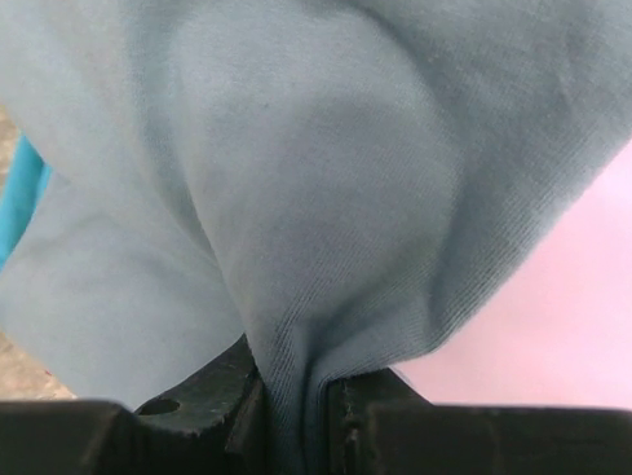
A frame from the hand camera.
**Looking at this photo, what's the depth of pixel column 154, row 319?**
186 millimetres from the camera.

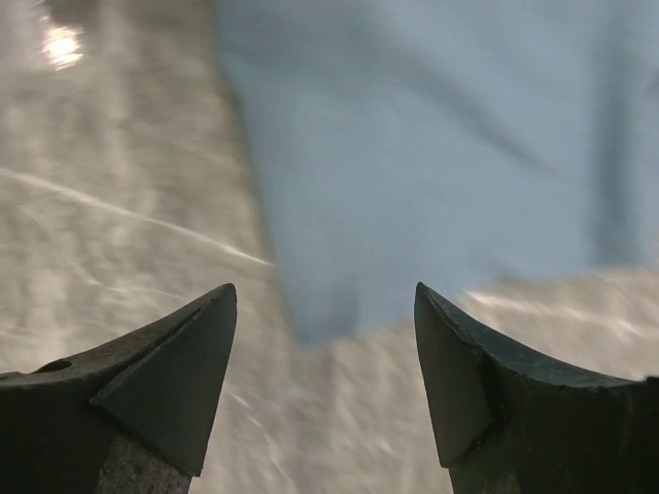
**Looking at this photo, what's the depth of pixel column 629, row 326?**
311 millimetres from the camera.

